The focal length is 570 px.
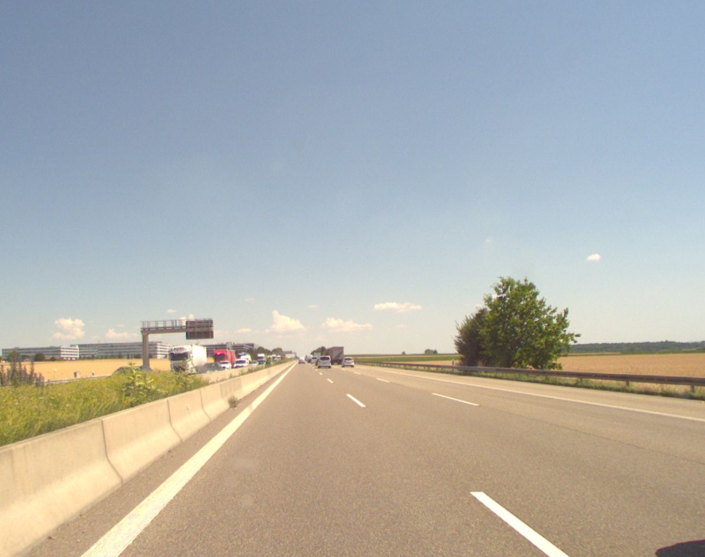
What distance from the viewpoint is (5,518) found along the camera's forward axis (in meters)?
4.06

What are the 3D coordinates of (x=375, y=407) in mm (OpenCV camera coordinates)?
(666, 3935, 17310)

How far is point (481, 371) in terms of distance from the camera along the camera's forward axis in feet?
146

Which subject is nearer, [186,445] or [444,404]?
[186,445]

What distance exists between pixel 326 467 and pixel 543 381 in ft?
90.1

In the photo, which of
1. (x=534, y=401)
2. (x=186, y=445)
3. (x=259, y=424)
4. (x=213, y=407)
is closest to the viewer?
(x=186, y=445)

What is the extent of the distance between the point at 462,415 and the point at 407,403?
4.31 meters

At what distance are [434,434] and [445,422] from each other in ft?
6.32

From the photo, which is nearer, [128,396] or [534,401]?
[128,396]

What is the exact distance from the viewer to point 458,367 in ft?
166

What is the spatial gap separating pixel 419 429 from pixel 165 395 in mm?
5296

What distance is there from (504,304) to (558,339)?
5165 mm

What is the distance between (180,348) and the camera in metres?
72.6

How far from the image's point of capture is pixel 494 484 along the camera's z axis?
22.1 feet

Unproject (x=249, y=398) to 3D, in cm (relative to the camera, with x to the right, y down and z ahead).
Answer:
(-396, 459, 2128)

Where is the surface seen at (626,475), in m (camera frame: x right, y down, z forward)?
(3.45, 2.50, 7.38)

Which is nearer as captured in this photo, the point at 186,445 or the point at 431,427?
the point at 186,445

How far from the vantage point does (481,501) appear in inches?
234

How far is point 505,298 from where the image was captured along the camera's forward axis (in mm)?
47555

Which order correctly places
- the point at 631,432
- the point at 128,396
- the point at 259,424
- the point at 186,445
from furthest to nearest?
the point at 259,424
the point at 631,432
the point at 186,445
the point at 128,396

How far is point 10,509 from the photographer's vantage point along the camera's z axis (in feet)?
13.8

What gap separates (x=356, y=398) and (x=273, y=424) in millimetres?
8985

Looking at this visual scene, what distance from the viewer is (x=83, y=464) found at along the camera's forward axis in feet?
19.0
